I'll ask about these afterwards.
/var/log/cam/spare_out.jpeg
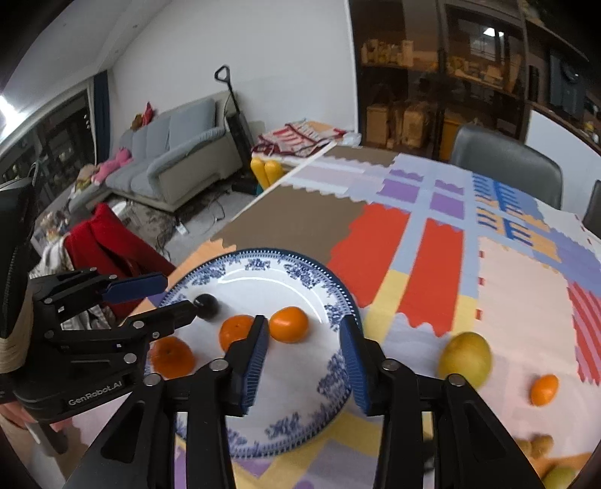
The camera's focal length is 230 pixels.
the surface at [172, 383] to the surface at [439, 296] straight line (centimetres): 23.6
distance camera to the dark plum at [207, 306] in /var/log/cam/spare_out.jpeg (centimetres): 20.8
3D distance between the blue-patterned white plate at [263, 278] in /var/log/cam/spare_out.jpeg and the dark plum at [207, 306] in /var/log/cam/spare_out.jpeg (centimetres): 6.7
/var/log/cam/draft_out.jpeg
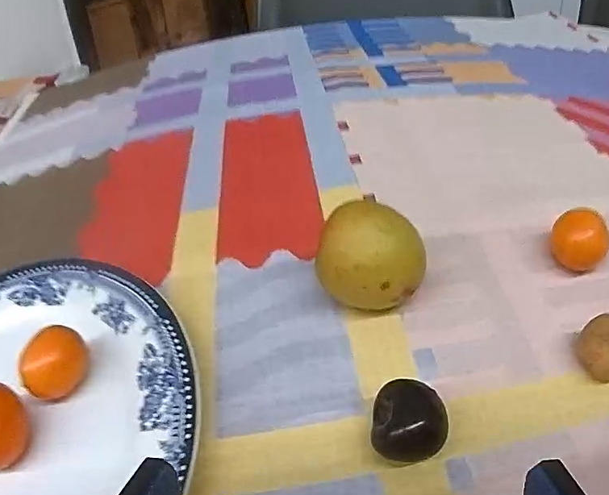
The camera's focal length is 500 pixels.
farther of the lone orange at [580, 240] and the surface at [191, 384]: lone orange at [580, 240]
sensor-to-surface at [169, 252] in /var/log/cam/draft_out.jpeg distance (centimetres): 27.2
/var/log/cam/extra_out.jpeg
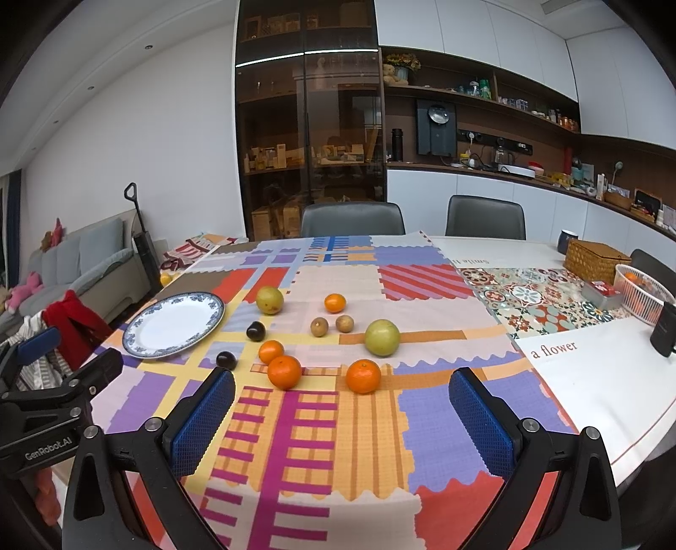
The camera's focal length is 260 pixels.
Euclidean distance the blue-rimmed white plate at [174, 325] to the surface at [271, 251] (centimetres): 39.6
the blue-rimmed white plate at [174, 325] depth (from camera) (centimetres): 40.6
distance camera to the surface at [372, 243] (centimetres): 78.4
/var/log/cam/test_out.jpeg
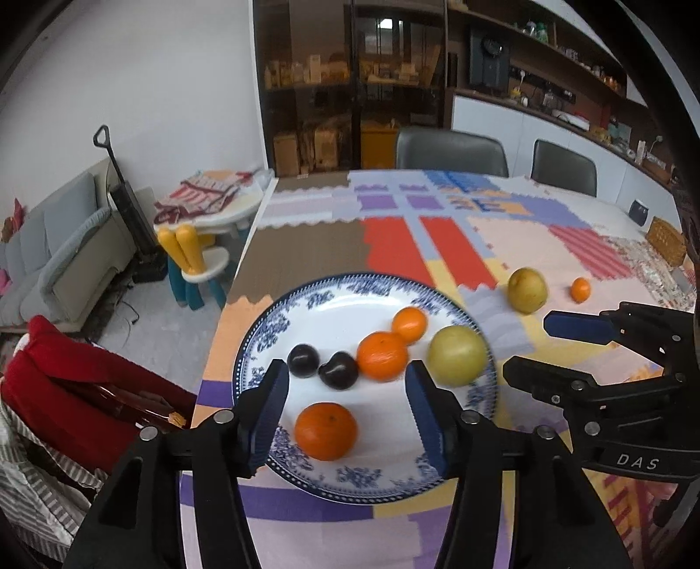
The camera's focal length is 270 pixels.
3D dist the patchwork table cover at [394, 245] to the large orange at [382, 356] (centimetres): 20.0
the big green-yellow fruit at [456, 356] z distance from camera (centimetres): 17.5
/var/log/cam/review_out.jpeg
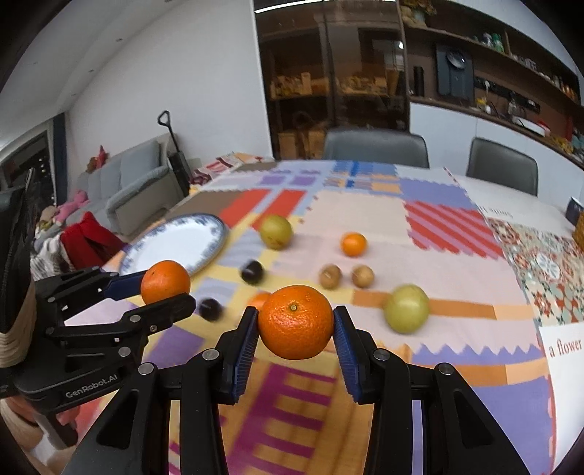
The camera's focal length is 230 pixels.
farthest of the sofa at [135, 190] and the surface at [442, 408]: sofa at [135, 190]
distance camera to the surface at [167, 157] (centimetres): 164.7
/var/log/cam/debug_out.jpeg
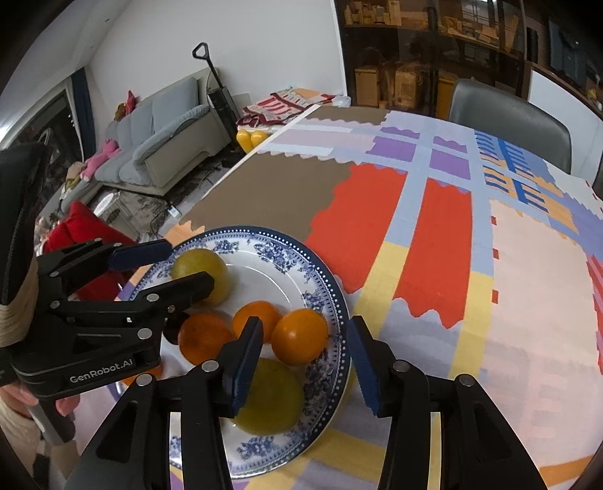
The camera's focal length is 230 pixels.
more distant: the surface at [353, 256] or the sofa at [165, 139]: sofa at [165, 139]
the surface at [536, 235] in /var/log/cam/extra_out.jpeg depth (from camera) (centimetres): 128.8
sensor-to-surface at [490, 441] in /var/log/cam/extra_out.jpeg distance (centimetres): 6.5
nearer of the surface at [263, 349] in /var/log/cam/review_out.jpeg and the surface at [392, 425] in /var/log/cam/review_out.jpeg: surface at [392, 425] in /var/log/cam/review_out.jpeg
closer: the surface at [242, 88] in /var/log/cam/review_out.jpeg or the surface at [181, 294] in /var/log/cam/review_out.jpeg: surface at [181, 294] in /var/log/cam/review_out.jpeg
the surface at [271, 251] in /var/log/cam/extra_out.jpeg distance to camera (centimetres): 74.6
